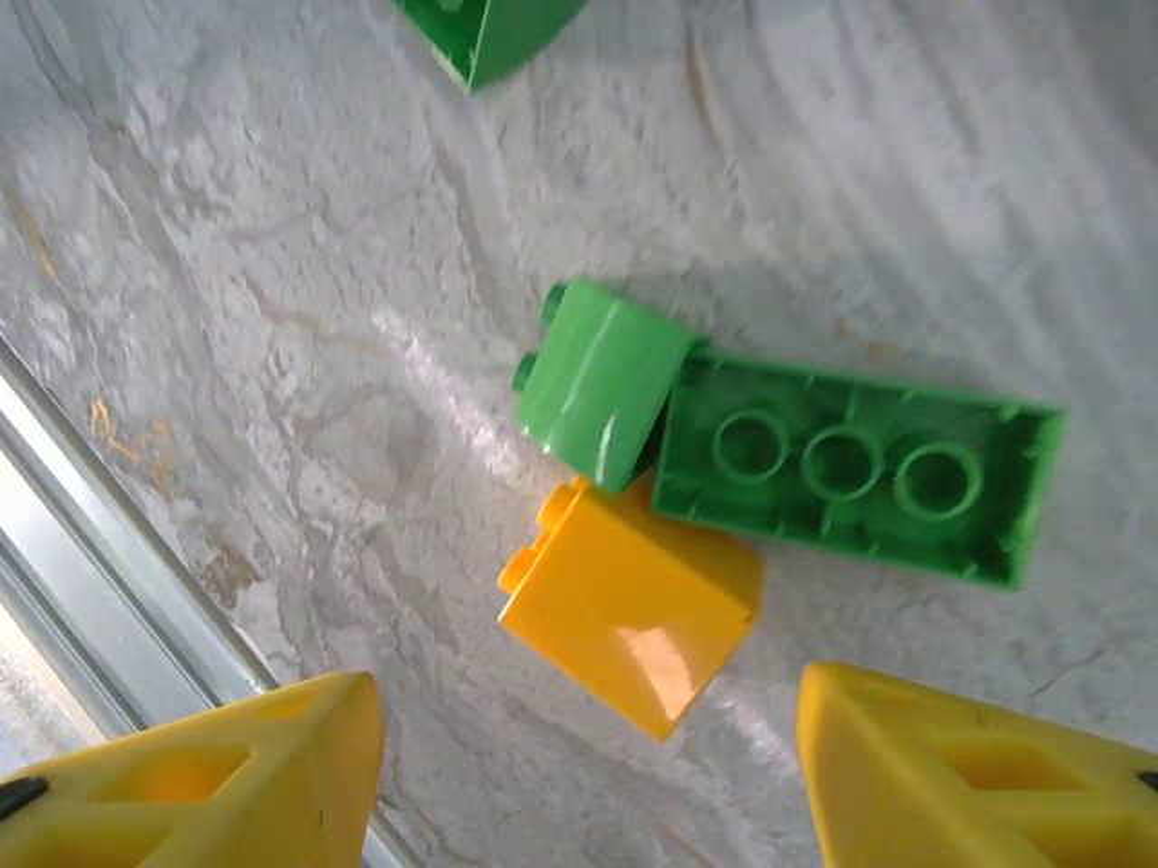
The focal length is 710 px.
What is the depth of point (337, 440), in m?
0.175
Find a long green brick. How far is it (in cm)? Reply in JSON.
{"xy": [842, 467], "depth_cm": 12.7}
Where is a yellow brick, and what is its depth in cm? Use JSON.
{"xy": [632, 606], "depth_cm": 12.5}
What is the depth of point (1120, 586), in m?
0.132
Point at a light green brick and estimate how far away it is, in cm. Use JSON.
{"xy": [597, 384], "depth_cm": 12.7}
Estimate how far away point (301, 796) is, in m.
0.070
